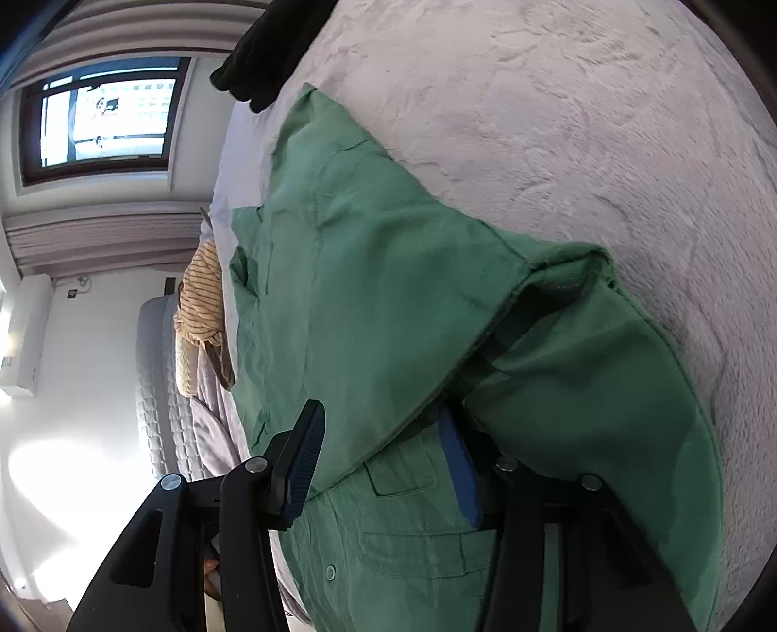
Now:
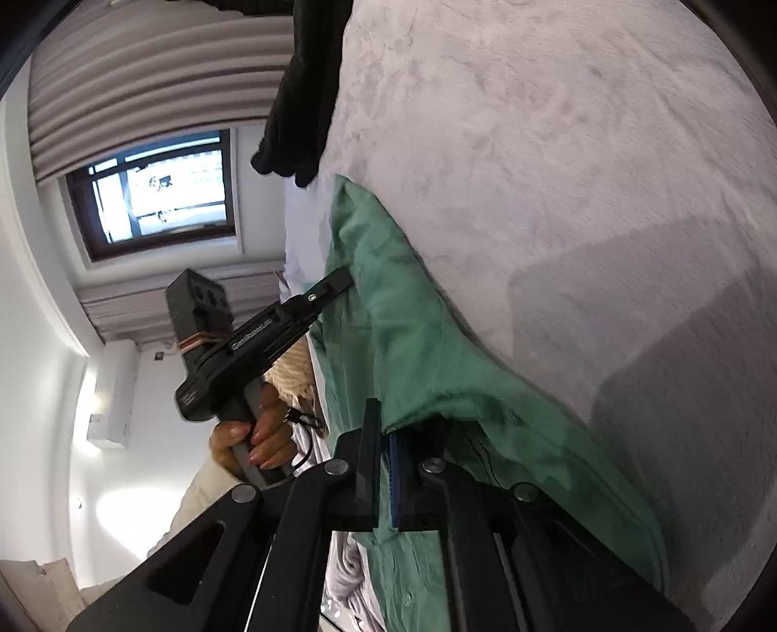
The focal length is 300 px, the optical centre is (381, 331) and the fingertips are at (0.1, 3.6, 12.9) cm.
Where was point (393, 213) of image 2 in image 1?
[369, 123]
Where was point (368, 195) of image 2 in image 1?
[335, 106]
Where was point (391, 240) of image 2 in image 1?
[370, 143]
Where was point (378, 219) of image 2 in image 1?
[346, 126]
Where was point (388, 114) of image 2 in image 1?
[394, 29]
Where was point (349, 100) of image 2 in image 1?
[345, 21]
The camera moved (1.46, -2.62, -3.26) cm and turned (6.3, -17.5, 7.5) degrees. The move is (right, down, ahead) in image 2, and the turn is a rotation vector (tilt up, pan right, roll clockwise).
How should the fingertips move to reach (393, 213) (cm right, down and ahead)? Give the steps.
In image 1: (369, 123)
Lens distortion: too large to triangulate
Depth by eye ≈ 17.7 cm
Right of the camera ≈ 0.7 cm
Down from the camera ≈ -7.4 cm
Offset = (right, down, depth) − fingertips = (0.7, -7.4, 17.7) − (0.1, 3.6, 12.9) = (0.6, -11.0, 4.8) cm
Between the fingers? no
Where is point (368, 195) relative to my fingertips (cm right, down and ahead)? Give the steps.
In image 1: (335, 106)
Lens distortion: too large to triangulate
Depth by eye ≈ 19.1 cm
Right of the camera ≈ -0.9 cm
Down from the camera ≈ -9.3 cm
Offset = (right, down, depth) − fingertips = (-0.9, -9.3, 19.1) − (0.1, 3.6, 12.9) = (-1.0, -12.9, 6.2) cm
Between the fingers? no
